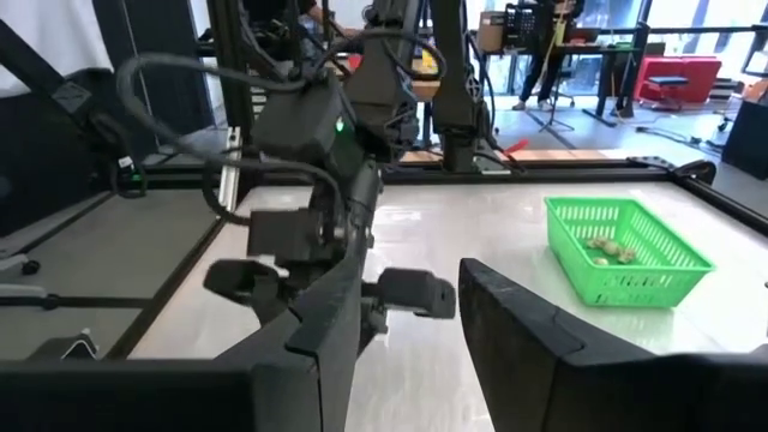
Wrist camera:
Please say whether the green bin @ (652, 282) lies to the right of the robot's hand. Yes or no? Yes
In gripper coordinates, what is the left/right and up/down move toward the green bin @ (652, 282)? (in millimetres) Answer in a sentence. Go 241 mm to the right and 130 mm down.
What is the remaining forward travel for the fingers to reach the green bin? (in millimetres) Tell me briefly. 220 mm more.
